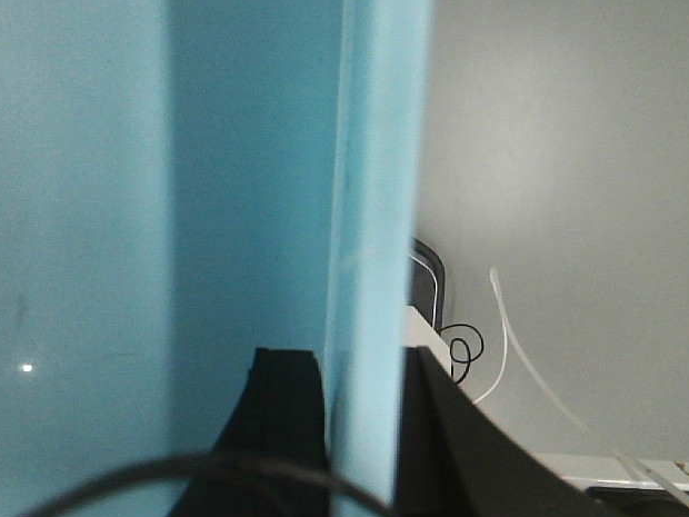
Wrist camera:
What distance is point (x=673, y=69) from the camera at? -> 101.6 centimetres
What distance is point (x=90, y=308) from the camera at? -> 17.9 centimetres
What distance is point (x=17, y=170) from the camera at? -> 16.0 centimetres
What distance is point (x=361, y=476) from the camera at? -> 8.4 centimetres
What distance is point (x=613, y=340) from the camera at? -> 99.6 centimetres
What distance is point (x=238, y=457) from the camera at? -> 8.4 centimetres
